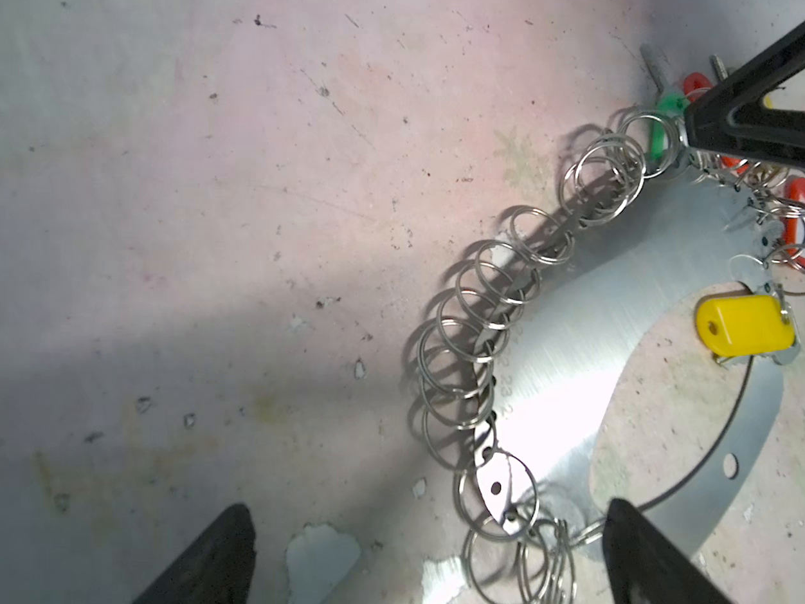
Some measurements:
- How far must I push the gripper forward so the fingertips line up with the yellow-tagged key, in inches? No need to be exact.
- 3 in.
- From the jaws, how far left or right is the yellow-tagged key, in inches? No need to be exact.
- 5 in to the right.
